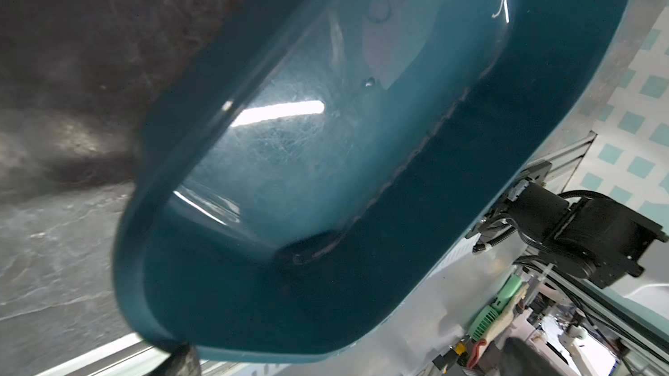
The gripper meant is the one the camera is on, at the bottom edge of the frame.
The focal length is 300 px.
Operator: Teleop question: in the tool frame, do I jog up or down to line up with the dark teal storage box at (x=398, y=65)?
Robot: Up.
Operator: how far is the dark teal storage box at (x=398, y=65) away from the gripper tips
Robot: 5.7 inches.
